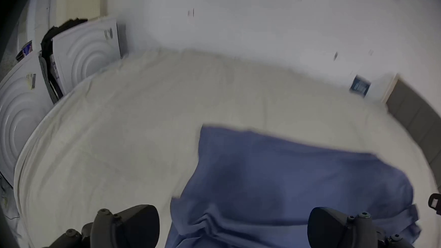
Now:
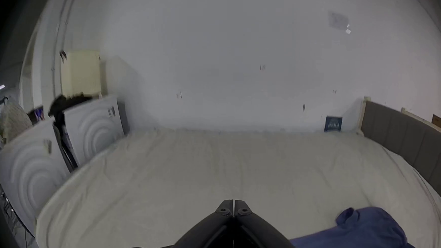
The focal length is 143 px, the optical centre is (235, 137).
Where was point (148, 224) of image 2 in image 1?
[118, 160]
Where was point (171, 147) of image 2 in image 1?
[172, 65]
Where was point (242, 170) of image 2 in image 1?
[264, 98]
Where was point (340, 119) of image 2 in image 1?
[368, 85]
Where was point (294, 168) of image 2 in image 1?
[327, 113]
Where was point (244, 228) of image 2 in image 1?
on the gripper
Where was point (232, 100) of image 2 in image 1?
[255, 26]
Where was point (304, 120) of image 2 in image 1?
[332, 71]
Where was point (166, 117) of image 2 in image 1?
[171, 39]
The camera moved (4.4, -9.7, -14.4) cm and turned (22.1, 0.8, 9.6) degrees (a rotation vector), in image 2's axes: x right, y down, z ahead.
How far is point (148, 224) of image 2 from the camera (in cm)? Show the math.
Same point in image 1: (118, 160)
Lens distortion: too large to triangulate
Estimated depth ≈ 30.9 cm
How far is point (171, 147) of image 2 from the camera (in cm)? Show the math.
Same point in image 1: (172, 65)
Lens distortion: too large to triangulate
Estimated depth ≈ 75.1 cm
